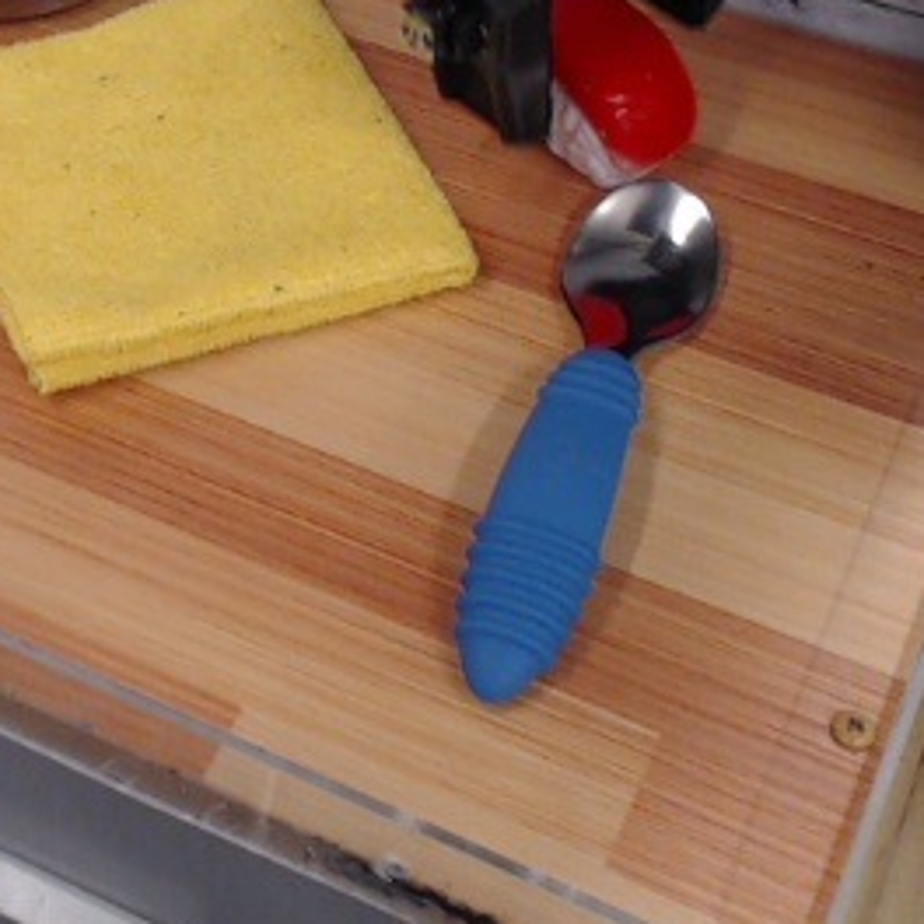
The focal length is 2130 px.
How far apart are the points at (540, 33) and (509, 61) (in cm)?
0.9
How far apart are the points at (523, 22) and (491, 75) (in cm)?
1.4
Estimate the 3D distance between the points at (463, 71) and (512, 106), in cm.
2.1
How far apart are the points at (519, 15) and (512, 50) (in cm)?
0.9
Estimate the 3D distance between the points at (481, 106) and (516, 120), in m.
0.016
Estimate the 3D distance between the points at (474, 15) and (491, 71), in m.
0.014
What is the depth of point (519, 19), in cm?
43.5
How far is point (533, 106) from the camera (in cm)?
46.2
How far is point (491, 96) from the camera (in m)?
0.453
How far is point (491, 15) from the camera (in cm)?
43.2
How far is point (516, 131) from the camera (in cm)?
46.3
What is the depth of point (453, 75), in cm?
47.6
